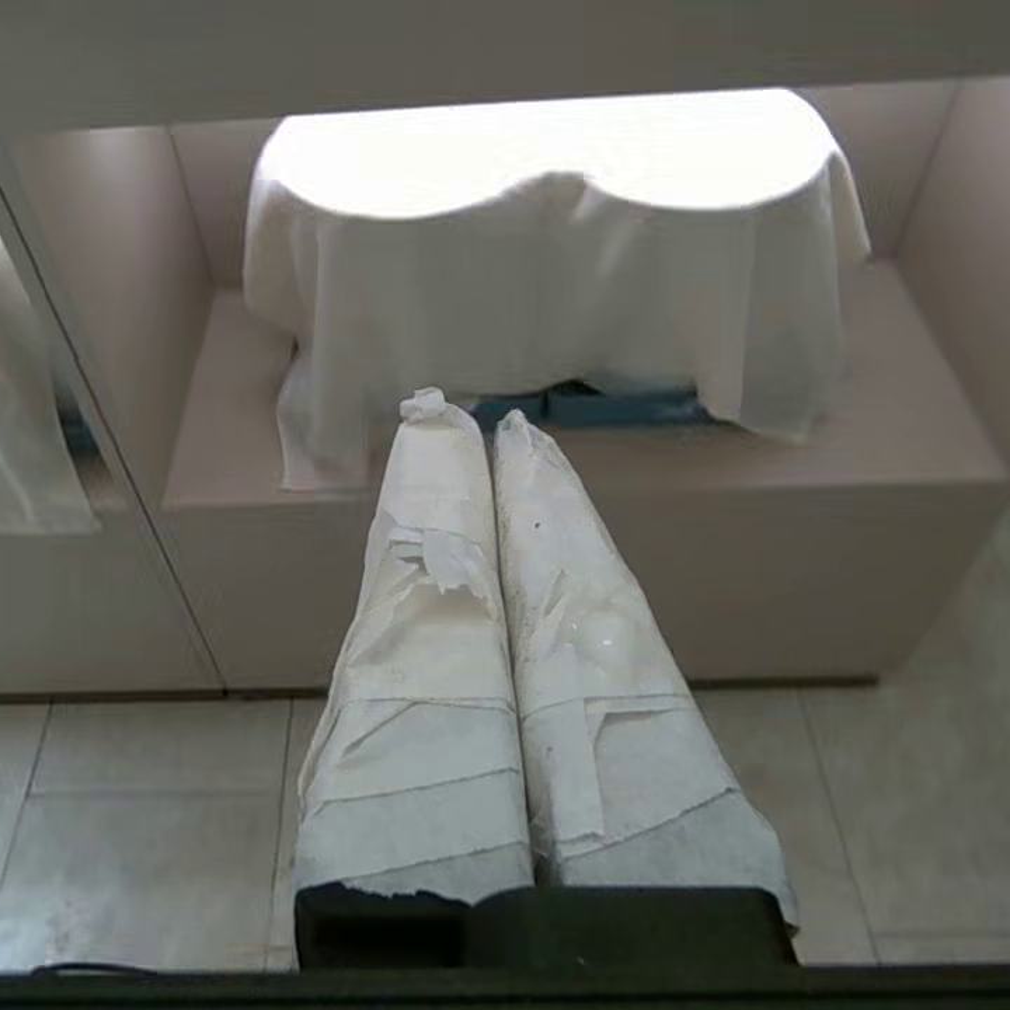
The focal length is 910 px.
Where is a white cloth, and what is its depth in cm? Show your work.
Location: (519, 247)
Opposite edges: (250, 305), (842, 266)
Size in pixels = √((842 - 250)² + (305 - 266)²) = 593 px
Actual size ≈ 55.6 cm
Depth = focal length · actual size / size in pixels = 910 · 55.6 / 593 = 85.3 cm
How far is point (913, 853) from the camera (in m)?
1.05
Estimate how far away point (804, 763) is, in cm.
111.7
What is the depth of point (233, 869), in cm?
109.2
